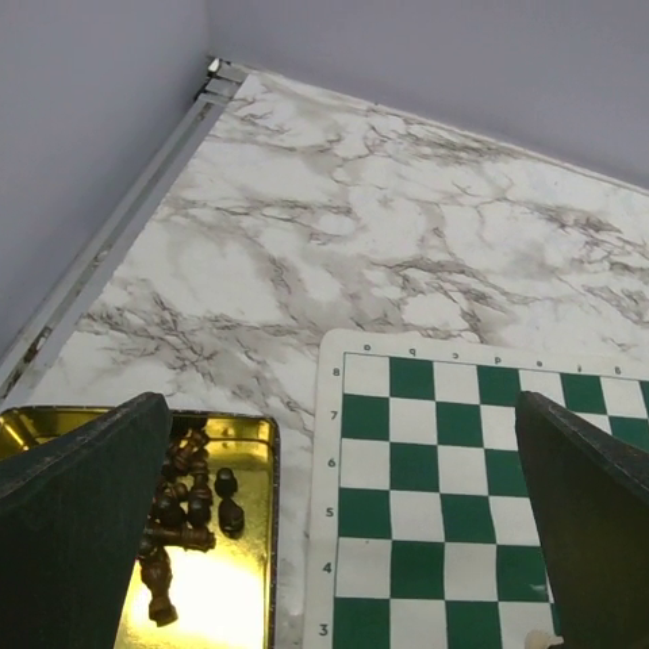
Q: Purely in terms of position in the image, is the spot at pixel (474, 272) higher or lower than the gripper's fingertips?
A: Higher
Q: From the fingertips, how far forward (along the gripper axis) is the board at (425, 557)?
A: 56 mm
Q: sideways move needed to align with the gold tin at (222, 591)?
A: Left: 84 mm
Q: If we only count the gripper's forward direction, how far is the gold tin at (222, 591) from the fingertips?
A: 29 mm
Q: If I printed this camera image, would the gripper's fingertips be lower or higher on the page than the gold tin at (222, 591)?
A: Higher
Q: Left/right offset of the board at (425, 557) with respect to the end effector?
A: Right: 46 mm
